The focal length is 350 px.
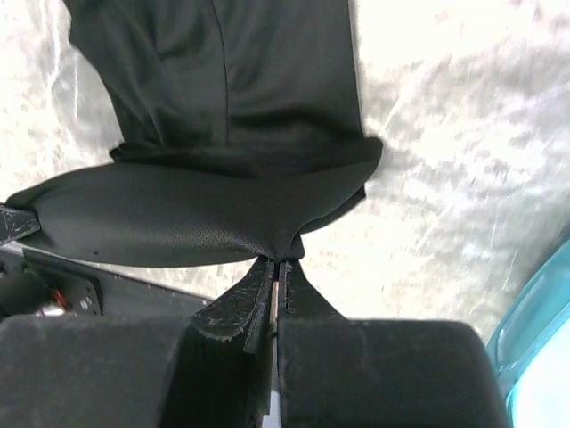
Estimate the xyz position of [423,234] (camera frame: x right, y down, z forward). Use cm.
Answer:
(10.8, 1.9, 28.7)

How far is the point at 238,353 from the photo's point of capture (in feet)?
0.151

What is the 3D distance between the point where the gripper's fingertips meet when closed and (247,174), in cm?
14.1

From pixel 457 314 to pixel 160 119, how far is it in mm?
311

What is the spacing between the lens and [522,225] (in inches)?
10.27

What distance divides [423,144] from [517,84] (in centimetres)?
6.7

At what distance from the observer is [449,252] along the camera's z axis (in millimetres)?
288

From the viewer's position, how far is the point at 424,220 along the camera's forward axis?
282 millimetres

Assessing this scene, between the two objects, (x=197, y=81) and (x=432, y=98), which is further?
(x=197, y=81)

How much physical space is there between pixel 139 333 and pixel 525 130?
270mm

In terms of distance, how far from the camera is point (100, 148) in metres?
0.342

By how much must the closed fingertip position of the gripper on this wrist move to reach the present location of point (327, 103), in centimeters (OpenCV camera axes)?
(3.1, -9.8, 10.7)

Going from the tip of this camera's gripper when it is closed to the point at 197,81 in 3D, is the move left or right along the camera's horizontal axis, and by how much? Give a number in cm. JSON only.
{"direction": "left", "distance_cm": 7.0}

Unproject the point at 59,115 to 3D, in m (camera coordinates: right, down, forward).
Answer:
(-0.227, -0.094, 0.338)

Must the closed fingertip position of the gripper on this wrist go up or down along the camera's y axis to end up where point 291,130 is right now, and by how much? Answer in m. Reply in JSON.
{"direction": "up", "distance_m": 0.081}

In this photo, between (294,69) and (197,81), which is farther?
(197,81)

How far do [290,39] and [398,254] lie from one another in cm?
19.2

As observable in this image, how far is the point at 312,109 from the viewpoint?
25.9cm

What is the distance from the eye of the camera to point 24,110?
13.66 inches

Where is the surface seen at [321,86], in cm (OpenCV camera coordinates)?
(2.2, -9.0, 25.3)

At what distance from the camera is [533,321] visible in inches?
8.32

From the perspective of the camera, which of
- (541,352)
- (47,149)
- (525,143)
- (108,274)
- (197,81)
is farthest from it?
(108,274)

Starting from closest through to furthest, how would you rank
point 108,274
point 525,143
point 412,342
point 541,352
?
point 412,342 → point 541,352 → point 525,143 → point 108,274

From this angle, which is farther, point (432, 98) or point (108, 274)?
point (108, 274)

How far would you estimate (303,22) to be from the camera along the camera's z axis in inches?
9.45

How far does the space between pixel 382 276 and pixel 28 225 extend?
281 millimetres
